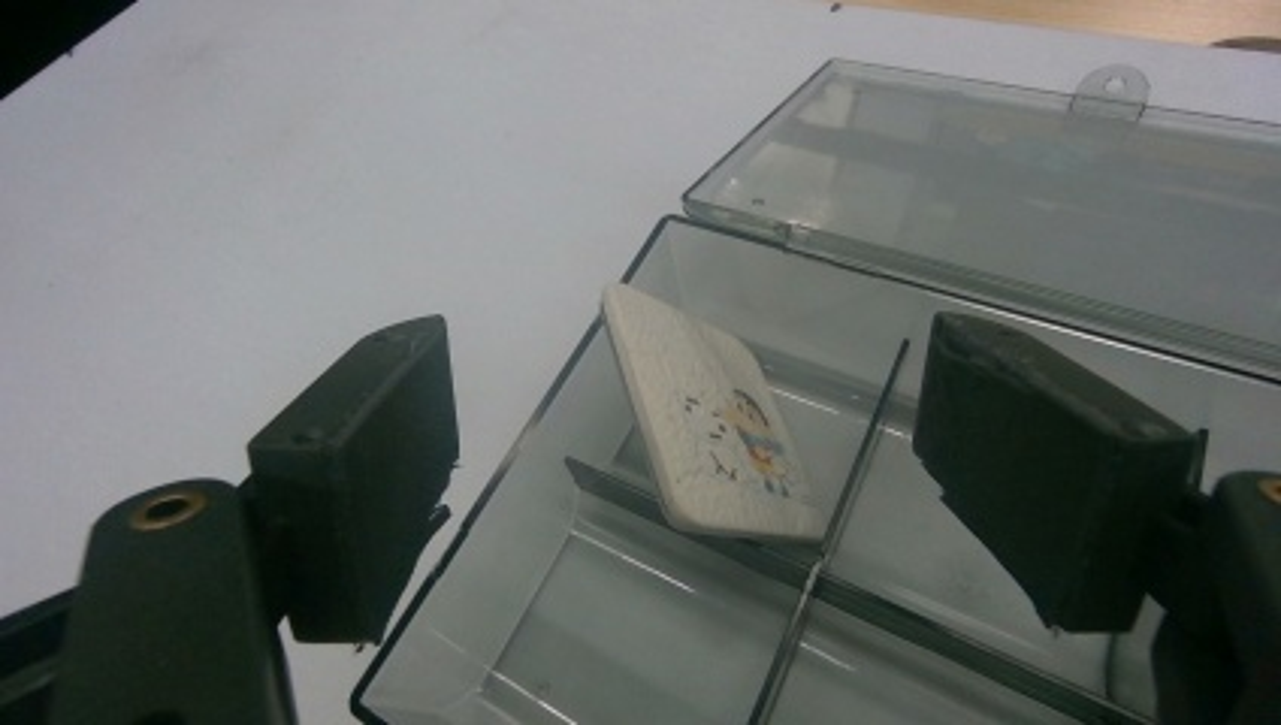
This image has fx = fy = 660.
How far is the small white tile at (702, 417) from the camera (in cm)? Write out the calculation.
Real span ≈ 5.8 cm
Edge pixels: (645, 293), (757, 537)
Span in the image = sqrt((757 - 645)^2 + (537 - 293)^2) = 268 px
Distance from the camera = focal length * real span / span in the image = 660 * 5.8 / 268 = 14.3 cm
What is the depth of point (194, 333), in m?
0.231
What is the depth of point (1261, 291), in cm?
16.9
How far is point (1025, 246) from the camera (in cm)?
18.8
